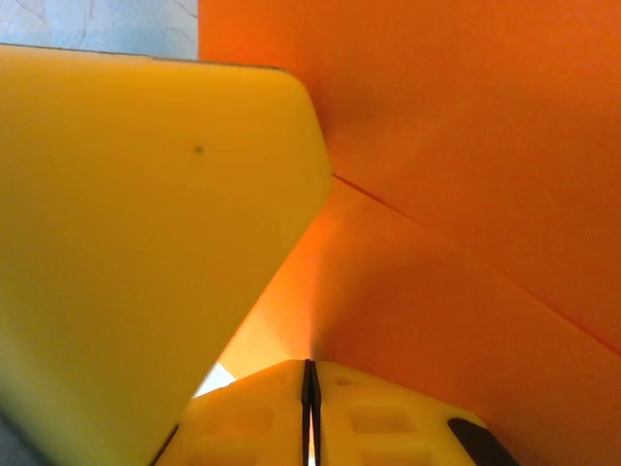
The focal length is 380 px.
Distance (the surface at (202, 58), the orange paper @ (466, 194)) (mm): 57
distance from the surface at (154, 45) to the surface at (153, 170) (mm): 72
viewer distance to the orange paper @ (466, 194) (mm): 51
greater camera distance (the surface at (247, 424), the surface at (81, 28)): surface at (81, 28)
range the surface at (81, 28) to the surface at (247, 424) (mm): 111
